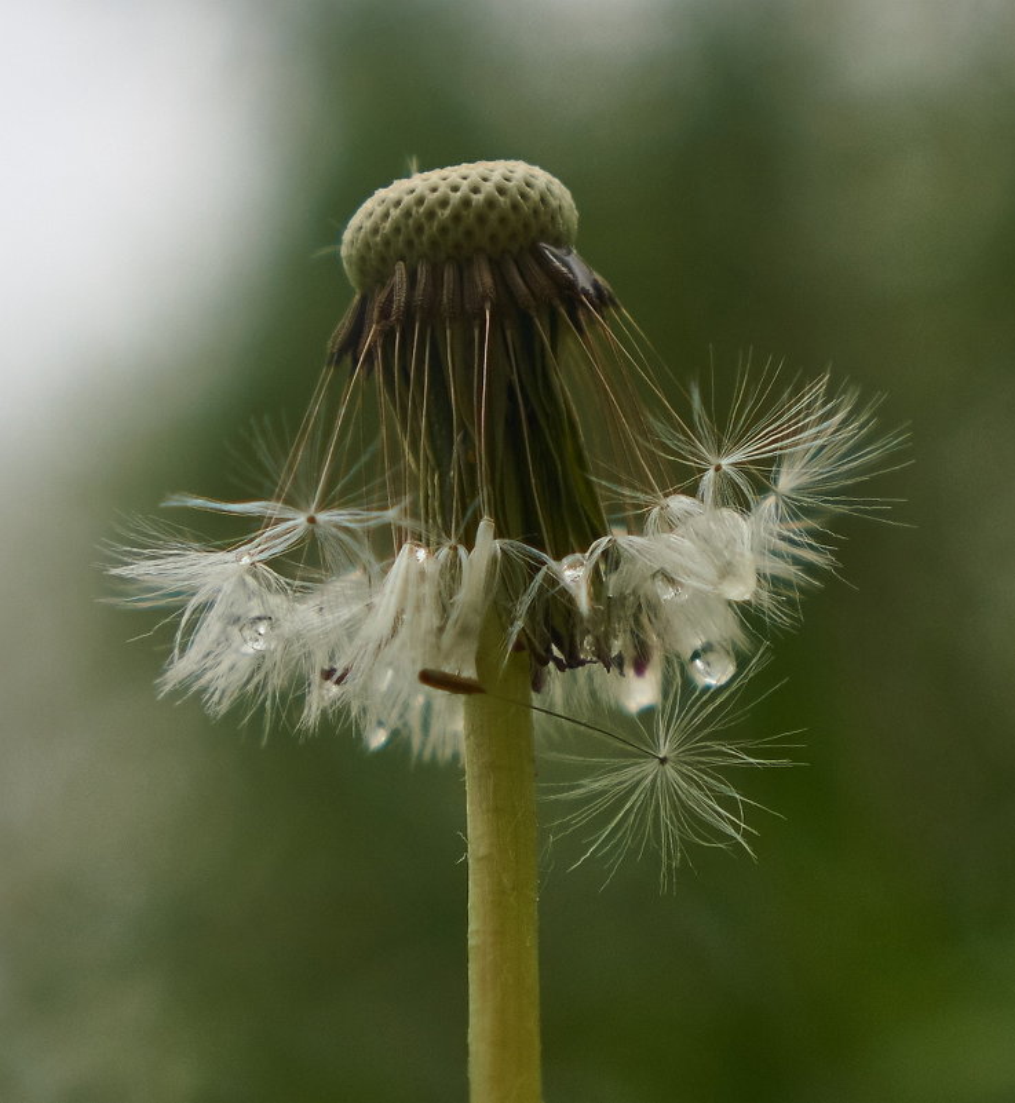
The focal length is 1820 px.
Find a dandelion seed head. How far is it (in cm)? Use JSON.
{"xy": [515, 514], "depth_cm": 7.2}
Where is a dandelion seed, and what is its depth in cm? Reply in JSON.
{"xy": [664, 781], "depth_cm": 8.1}
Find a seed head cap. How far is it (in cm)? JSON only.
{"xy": [457, 219], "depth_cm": 6.9}
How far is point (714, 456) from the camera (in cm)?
7.8
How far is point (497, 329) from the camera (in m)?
0.07
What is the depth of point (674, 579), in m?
0.07
